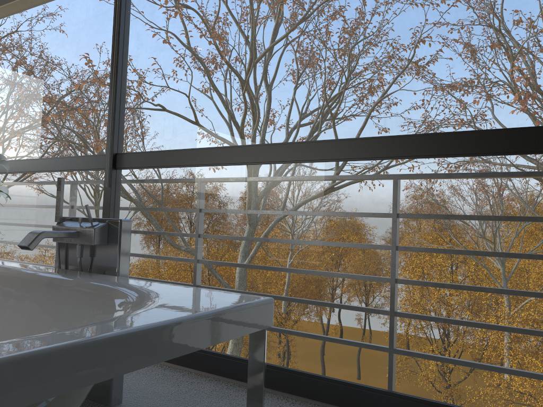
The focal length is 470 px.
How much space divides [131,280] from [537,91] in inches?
563

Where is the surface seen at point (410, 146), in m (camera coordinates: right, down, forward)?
(0.53, -0.20, 1.79)

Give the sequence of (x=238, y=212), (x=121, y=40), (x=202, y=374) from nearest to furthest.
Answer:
(x=202, y=374) → (x=121, y=40) → (x=238, y=212)

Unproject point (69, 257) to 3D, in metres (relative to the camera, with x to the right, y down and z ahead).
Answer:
(-0.85, 0.25, 1.97)

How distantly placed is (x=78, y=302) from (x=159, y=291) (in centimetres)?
33

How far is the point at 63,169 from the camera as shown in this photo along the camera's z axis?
2.91 metres

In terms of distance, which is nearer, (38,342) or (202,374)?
(38,342)

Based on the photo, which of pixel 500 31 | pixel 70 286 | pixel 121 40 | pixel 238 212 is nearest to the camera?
pixel 70 286

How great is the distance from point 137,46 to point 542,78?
3.40m

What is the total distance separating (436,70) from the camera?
11.5 ft

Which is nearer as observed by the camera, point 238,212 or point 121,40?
point 121,40

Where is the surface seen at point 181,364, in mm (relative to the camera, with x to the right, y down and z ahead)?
(-443, 818, 2316)

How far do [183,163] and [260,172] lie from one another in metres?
1.28

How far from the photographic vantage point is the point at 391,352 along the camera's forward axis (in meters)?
4.57

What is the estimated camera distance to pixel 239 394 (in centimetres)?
198

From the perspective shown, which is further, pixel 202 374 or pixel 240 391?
pixel 202 374

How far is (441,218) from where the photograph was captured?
487 centimetres

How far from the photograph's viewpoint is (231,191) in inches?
146

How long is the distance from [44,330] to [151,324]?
2.65 feet

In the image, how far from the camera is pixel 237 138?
3.78 metres

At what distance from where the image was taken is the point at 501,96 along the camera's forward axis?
11.0ft

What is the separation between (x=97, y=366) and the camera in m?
0.85

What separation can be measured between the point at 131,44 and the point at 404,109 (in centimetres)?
266
